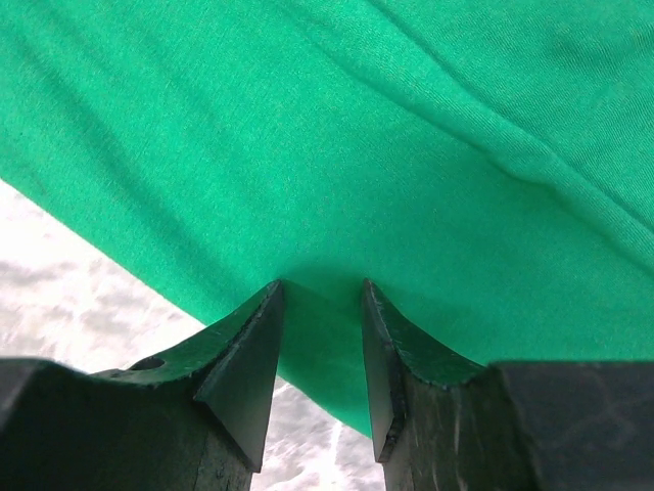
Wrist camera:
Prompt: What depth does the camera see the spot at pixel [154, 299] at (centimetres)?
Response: It's about 15.6 centimetres away.

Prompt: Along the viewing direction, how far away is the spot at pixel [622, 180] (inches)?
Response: Depth: 5.5 inches.

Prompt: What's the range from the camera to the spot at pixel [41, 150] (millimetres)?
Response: 143 millimetres.

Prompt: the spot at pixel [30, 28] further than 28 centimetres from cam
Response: No.

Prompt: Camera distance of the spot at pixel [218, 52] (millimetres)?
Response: The camera is 136 millimetres from the spot at pixel [218, 52].

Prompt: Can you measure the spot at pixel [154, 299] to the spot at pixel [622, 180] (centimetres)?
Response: About 17.7 centimetres.

